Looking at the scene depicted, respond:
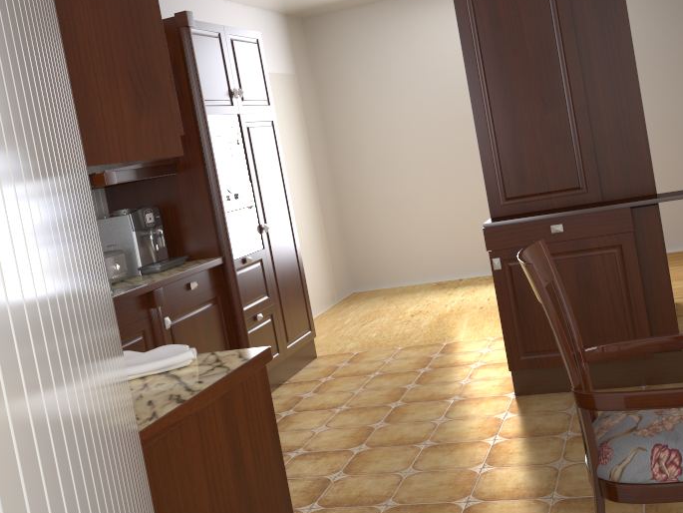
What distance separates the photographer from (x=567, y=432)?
3.42m

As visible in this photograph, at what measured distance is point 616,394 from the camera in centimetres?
161

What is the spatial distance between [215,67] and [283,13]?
8.89 feet

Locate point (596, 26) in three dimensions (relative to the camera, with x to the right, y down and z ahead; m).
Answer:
(1.10, -0.99, 3.74)

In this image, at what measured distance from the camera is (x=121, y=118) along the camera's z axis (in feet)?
5.17

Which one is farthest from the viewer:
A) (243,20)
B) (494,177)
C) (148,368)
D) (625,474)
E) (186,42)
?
(243,20)

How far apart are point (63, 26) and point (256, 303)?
11.1 feet

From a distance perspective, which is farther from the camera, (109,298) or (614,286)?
(614,286)

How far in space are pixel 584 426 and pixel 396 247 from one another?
238 inches

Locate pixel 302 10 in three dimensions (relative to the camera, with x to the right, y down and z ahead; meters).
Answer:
(-0.32, -2.04, 7.20)

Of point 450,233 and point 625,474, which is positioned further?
point 450,233

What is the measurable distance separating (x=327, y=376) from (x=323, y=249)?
2.50 meters

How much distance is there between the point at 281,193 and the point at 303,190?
1.87 metres

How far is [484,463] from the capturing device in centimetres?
327

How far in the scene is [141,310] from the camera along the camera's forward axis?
12.3 feet

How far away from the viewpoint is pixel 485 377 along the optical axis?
4.38 meters

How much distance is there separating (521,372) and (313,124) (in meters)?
4.08

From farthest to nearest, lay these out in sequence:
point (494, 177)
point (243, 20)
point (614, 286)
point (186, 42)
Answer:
point (243, 20)
point (186, 42)
point (494, 177)
point (614, 286)

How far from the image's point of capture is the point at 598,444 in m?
1.74

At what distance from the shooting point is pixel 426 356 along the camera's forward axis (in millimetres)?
5020

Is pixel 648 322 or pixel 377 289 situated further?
pixel 377 289

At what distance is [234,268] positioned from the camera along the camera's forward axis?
4433 millimetres

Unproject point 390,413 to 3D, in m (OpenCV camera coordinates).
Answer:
(0.22, 0.72, 4.09)
